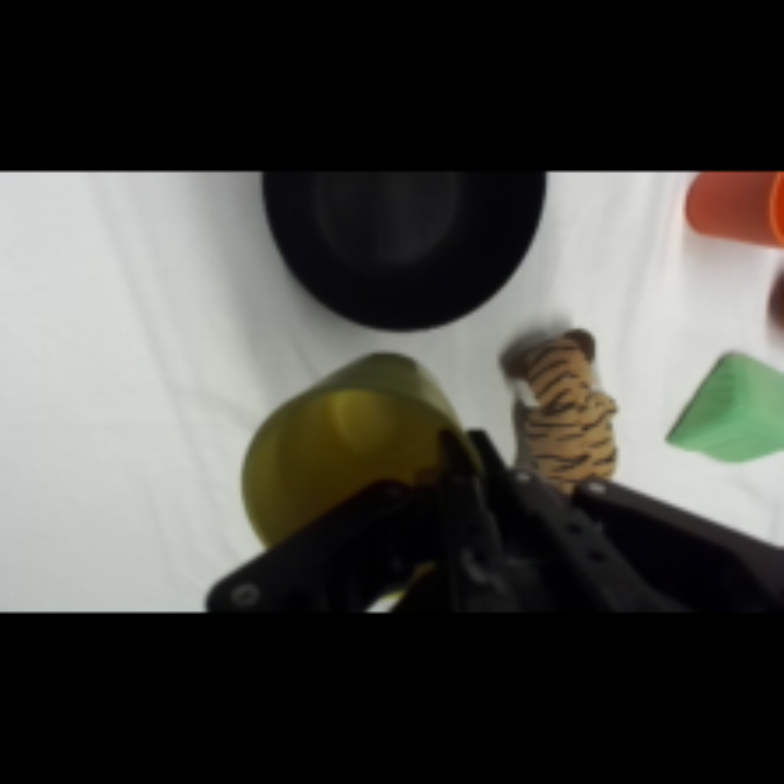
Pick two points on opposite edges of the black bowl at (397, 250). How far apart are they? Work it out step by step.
Real size: about 15.8 cm
Edges: (285, 252), (523, 252)
Apparent size = 523 - 285 = 238 px
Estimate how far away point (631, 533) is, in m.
0.104
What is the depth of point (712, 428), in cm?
39.4
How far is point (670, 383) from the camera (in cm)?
40.3
